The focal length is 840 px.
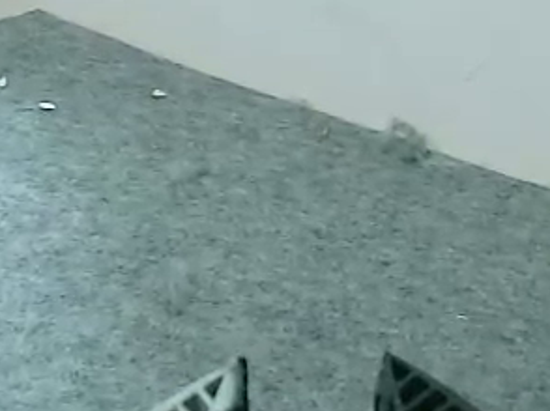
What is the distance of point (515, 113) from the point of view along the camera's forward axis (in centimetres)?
54.6

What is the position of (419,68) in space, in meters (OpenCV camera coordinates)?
(0.098, -0.093, 0.567)

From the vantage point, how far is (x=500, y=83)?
54.3 cm

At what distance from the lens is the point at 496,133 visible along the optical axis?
0.557 metres

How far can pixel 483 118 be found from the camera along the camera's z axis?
558mm

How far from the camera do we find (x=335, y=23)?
1.917 ft

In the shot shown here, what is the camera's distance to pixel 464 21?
538 millimetres

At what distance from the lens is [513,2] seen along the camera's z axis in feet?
1.698

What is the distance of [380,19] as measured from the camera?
56.7cm

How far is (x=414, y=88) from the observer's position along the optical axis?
57.4 cm

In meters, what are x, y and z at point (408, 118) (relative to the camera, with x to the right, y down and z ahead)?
(0.093, -0.061, 0.584)
